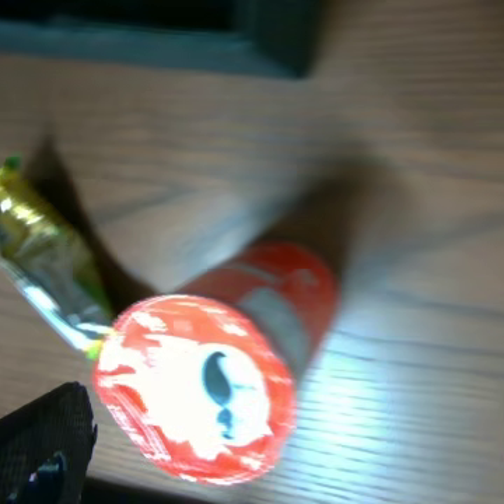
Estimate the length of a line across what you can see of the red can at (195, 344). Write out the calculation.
True span ≈ 6.5 cm
Endpoints: (119, 317), (297, 382)
Span in the image = √((297 − 119)² + (382 − 317)²) = 189 px
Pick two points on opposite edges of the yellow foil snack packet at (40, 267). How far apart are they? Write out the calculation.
True span ≈ 4.2 cm
Endpoints: (17, 286), (79, 236)
Span in the image = √((79 − 17)² + (286 − 236)²) = 80 px
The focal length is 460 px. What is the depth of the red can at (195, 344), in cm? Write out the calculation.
Distance = focal length × true span / span in the image = 460 × 6.5 / 189 = 15.8 cm
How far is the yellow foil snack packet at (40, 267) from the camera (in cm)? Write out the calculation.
Distance = focal length × true span / span in the image = 460 × 4.2 / 80 = 24.1 cm
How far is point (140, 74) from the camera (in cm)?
24.1
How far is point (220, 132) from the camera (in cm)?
23.6
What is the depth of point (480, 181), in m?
0.210
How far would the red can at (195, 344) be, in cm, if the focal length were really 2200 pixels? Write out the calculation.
Distance = focal length × true span / span in the image = 2200 × 6.5 / 189 = 75.7 cm
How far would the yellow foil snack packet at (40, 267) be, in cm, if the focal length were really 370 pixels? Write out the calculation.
Distance = focal length × true span / span in the image = 370 × 4.2 / 80 = 19.4 cm
